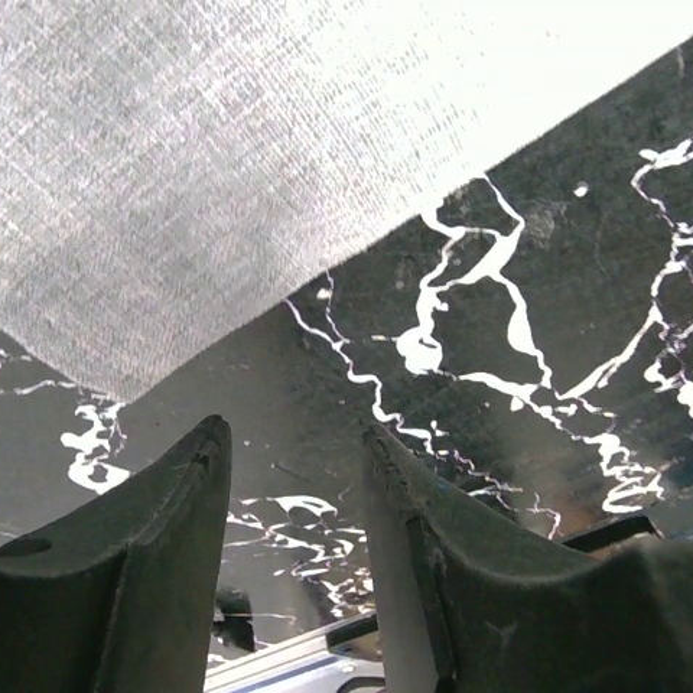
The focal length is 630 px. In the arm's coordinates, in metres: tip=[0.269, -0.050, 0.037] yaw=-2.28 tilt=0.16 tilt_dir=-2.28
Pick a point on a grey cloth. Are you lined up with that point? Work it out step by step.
Grey cloth: pixel (116, 162)
Where the gripper would land: (278, 355)
Error right in the picture: about -0.028 m
Error up in the picture: about 0.062 m
Picture right, in the arm's axes = (cos(yaw), sin(yaw)) = (cos(-2.28), sin(-2.28)) = (-0.651, -0.759)
Picture up, in the arm's axes = (-sin(yaw), cos(yaw)) = (0.759, -0.651)
Move = error right * picture right + error up * picture up = -0.028 * (-0.651, -0.759) + 0.062 * (0.759, -0.651) = (0.065, -0.019) m
New position = tip + move = (0.269, -0.050) + (0.065, -0.019) = (0.334, -0.069) m
Distance to move = sqrt(0.065^2 + (-0.019)^2) = 0.068 m
Lined up (within 0.02 m)? 0.068 >= 0.02, so no
